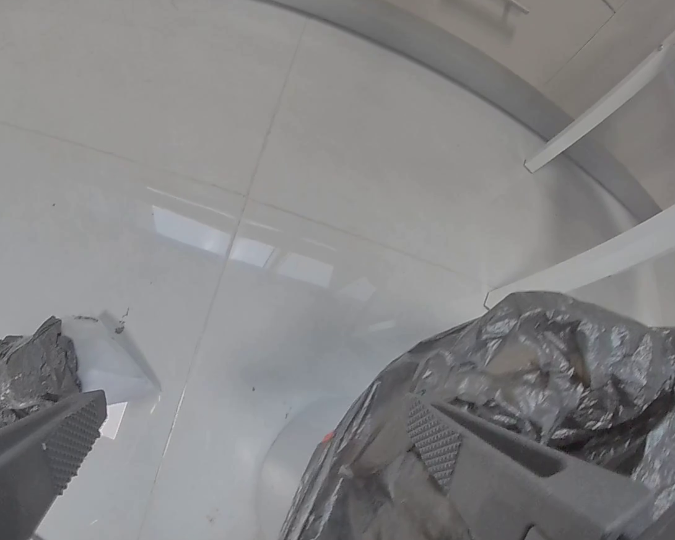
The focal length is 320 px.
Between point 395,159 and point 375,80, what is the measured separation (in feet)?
0.584

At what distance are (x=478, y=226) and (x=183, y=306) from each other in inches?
17.71

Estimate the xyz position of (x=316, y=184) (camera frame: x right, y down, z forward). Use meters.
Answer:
(-0.025, -0.109, 0.405)

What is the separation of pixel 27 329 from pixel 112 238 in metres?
0.132

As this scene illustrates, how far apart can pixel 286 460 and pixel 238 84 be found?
486 mm

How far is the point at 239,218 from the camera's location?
34.8 centimetres

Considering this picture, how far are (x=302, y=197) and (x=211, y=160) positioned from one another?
4.82 inches

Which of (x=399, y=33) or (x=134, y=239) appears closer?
(x=134, y=239)

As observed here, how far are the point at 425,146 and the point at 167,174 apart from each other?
0.408 metres

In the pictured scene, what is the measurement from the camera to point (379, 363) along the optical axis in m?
0.371

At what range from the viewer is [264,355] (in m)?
0.318

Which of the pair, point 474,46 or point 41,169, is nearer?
point 41,169

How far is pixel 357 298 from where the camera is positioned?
1.250 ft

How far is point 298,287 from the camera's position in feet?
1.163

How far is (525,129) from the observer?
0.713 meters

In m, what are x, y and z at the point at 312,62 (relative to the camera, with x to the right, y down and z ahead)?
(-0.026, -0.350, 0.483)

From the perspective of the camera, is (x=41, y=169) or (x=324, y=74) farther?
(x=324, y=74)

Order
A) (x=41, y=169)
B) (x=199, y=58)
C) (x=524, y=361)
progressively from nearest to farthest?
1. (x=524, y=361)
2. (x=41, y=169)
3. (x=199, y=58)

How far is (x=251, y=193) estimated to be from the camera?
0.362 meters

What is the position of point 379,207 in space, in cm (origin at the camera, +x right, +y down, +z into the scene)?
(5.8, -8.3, 43.6)

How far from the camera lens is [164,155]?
329mm

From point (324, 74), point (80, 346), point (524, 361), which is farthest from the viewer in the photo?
point (324, 74)

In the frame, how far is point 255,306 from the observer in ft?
1.074
